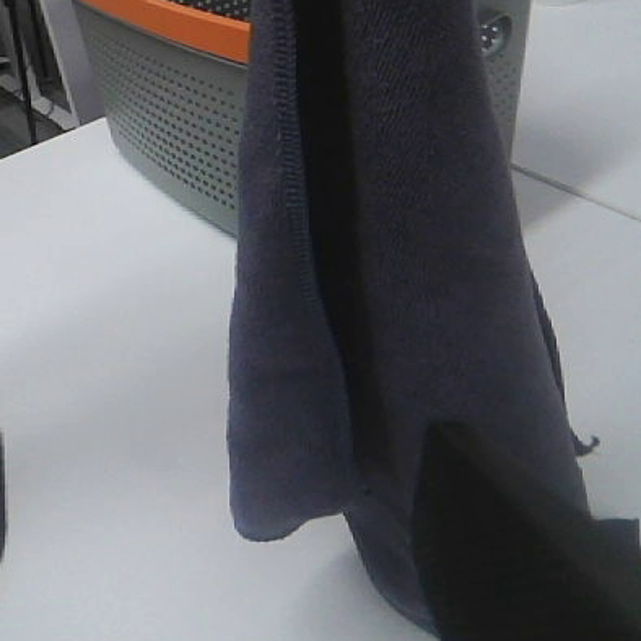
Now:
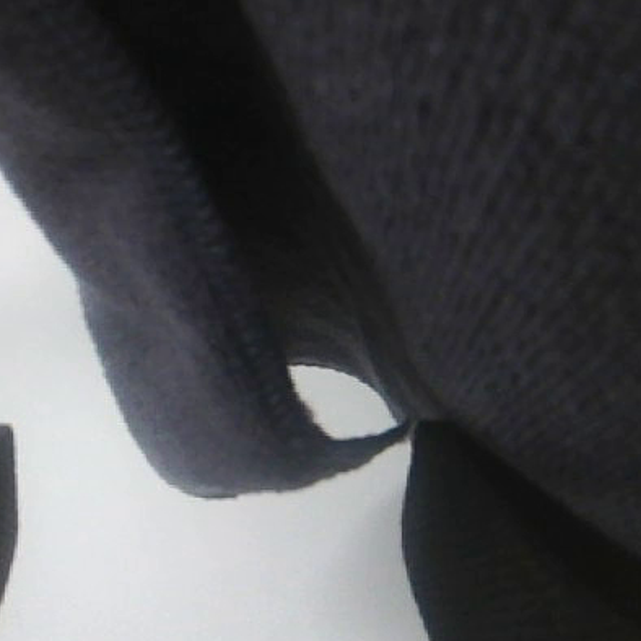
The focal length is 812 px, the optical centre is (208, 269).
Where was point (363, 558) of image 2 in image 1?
[302, 572]
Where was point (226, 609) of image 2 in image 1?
[232, 606]
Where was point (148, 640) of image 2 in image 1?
[190, 628]
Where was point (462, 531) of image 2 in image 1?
on the gripper
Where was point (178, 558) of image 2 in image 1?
[198, 586]
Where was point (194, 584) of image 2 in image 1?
[211, 597]
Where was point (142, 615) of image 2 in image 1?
[183, 617]
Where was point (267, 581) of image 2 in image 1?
[253, 590]
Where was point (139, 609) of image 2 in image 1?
[180, 614]
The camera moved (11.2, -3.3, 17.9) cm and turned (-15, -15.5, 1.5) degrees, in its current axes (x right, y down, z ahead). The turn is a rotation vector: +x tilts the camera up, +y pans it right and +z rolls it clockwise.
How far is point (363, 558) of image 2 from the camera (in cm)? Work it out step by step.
Match in image 1: (302, 572)
Lens distortion: small
Corrected for the turn = (302, 572) rotated by (15, 15.5, -1.5) degrees = (531, 353)
Disparity in y = 353 - 558 = -205 px
Pixels from centre = 353 - 269 = 84 px
Depth = (focal length × move down - pixels from centre × move ahead) / disparity = (812 × (-3.3) - 84 × 17.9) / (-205) = (-2679.6 - 1503.6) / (-205) = -4183.2 / (-205) = 20.4 cm
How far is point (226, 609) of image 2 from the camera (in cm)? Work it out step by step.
Match in image 1: (232, 606)
Lens distortion: small
Corrected for the turn = (232, 606) rotated by (15, 15.5, -1.5) degrees = (457, 381)
Disparity in x = 457 - 226 = 231 px
Pixels from centre = 457 - 208 = 249 px
Depth = (focal length × move right - pixels from centre × move ahead) / disparity = (812 × 11.2 - 249 × 17.9) / 231 = (9094.4 - 4457.1) / 231 = 4637.3 / 231 = 20.1 cm
